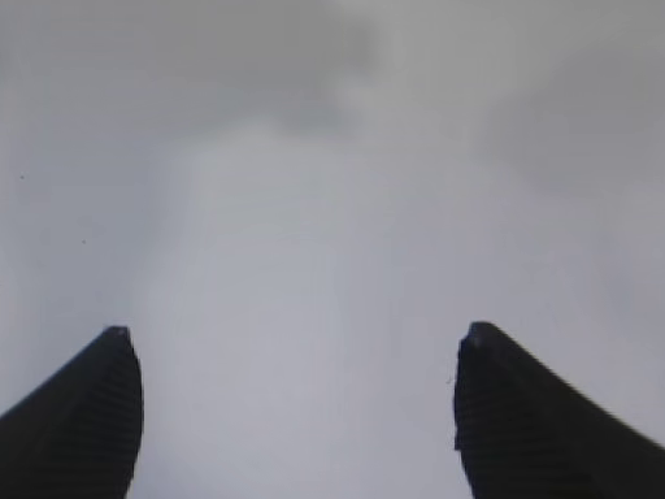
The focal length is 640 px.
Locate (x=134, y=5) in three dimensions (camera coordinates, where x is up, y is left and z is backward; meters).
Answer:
(0.102, 0.083, -0.258)

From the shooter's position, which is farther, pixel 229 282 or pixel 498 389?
pixel 229 282

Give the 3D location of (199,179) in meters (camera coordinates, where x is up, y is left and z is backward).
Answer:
(0.030, 0.058, -0.272)

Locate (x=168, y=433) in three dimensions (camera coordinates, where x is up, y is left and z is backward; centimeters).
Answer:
(-8.1, 7.3, -28.5)

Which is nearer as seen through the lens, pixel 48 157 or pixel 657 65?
pixel 48 157

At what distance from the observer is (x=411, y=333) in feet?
0.972

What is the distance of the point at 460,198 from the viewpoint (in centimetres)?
29.1

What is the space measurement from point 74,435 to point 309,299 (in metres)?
0.202

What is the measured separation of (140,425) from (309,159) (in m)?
0.178

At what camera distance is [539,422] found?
87 millimetres

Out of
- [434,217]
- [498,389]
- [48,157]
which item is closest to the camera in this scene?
[498,389]

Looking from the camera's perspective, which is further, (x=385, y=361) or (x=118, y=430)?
(x=385, y=361)

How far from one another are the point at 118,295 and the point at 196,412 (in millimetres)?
62

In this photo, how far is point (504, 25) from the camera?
0.931ft

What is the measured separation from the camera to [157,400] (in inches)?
11.11

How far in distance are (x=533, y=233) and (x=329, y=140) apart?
104 mm

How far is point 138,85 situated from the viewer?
0.862ft

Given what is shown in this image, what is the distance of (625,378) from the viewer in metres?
0.316

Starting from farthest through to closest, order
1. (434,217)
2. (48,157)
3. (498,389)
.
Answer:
(434,217)
(48,157)
(498,389)

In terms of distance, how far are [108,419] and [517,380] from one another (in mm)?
62

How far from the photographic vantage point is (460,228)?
0.962 feet

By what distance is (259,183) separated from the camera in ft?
0.907

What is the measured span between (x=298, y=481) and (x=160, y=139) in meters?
0.165
